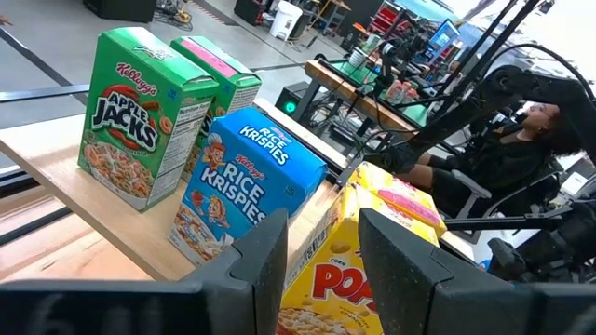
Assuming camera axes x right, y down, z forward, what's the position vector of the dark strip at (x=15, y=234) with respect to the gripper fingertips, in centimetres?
[-32.7, 5.2, 22.3]
